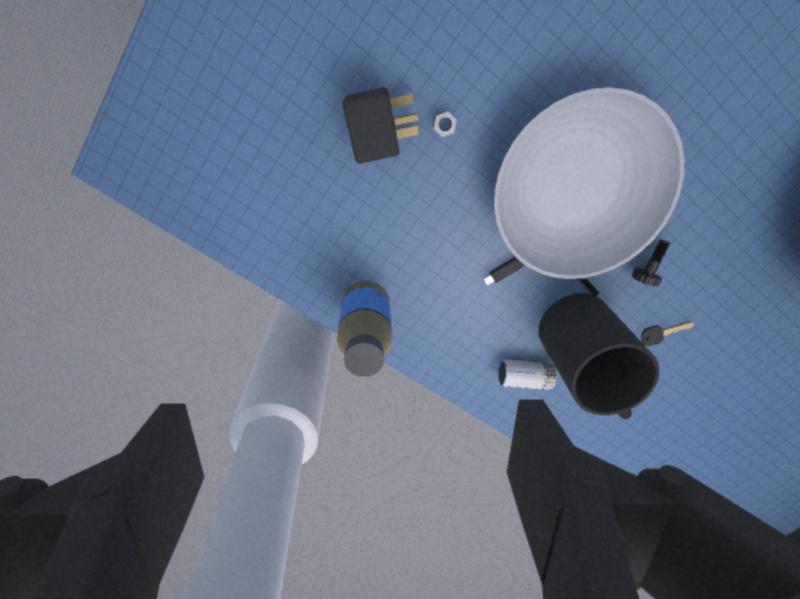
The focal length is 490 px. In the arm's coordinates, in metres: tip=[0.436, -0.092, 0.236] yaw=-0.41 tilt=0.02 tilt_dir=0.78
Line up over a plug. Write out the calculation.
Plug: at (377, 123)
Where the gripper would land: (368, 164)
Gap right in the picture: about 0.007 m
Gap up in the picture: about 0.035 m
Picture right, in the arm's axes = (cos(yaw), sin(yaw)) = (cos(-0.41), sin(-0.41)) = (0.917, -0.399)
Picture up, in the arm's axes = (-sin(yaw), cos(yaw)) = (0.399, 0.917)
Move = gap right * picture right + gap up * picture up = 0.007 * (0.917, -0.399) + 0.035 * (0.399, 0.917) = (0.020, 0.029) m
Target = tip + move = (0.436, -0.092) + (0.020, 0.029) = (0.456, -0.063) m
Distance to move = sqrt(0.020^2 + 0.029^2) = 0.035 m
Already lined up (within 0.02 m)? 0.035 >= 0.02, so no
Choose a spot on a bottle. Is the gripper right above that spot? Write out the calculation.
Bottle: at (365, 327)
Where the gripper would land: (368, 164)
Gap right in the picture: about -0.004 m
Gap up in the picture: about -0.106 m
Picture right, in the arm's axes = (cos(yaw), sin(yaw)) = (cos(-0.41), sin(-0.41)) = (0.917, -0.399)
Picture up, in the arm's axes = (-sin(yaw), cos(yaw)) = (0.399, 0.917)
Move = gap right * picture right + gap up * picture up = -0.004 * (0.917, -0.399) + (-0.106) * (0.399, 0.917) = (-0.046, -0.096) m
Target = tip + move = (0.436, -0.092) + (-0.046, -0.096) = (0.390, -0.188) m
Distance to move = sqrt((-0.046)^2 + (-0.096)^2) = 0.106 m
Lined up (within 0.02 m)? 0.106 >= 0.02, so no
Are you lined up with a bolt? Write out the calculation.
Bolt: at (588, 286)
Where the gripper would land: (368, 164)
Gap right in the picture: about 0.196 m
Gap up in the picture: about -0.105 m
Picture right, in the arm's axes = (cos(yaw), sin(yaw)) = (cos(-0.41), sin(-0.41)) = (0.917, -0.399)
Picture up, in the arm's axes = (-sin(yaw), cos(yaw)) = (0.399, 0.917)
Move = gap right * picture right + gap up * picture up = 0.196 * (0.917, -0.399) + (-0.105) * (0.399, 0.917) = (0.138, -0.174) m
Target = tip + move = (0.436, -0.092) + (0.138, -0.174) = (0.574, -0.266) m
Distance to move = sqrt(0.138^2 + (-0.174)^2) = 0.222 m
Lined up (within 0.02 m)? 0.222 >= 0.02, so no
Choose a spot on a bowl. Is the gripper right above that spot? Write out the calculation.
Bowl: at (588, 182)
Where the gripper would land: (368, 164)
Gap right in the picture: about 0.180 m
Gap up in the picture: about -0.015 m
Picture right, in the arm's axes = (cos(yaw), sin(yaw)) = (cos(-0.41), sin(-0.41)) = (0.917, -0.399)
Picture up, in the arm's axes = (-sin(yaw), cos(yaw)) = (0.399, 0.917)
Move = gap right * picture right + gap up * picture up = 0.180 * (0.917, -0.399) + (-0.015) * (0.399, 0.917) = (0.159, -0.086) m
Target = tip + move = (0.436, -0.092) + (0.159, -0.086) = (0.595, -0.178) m
Distance to move = sqrt(0.159^2 + (-0.086)^2) = 0.181 m
Lined up (within 0.02 m)? 0.181 >= 0.02, so no
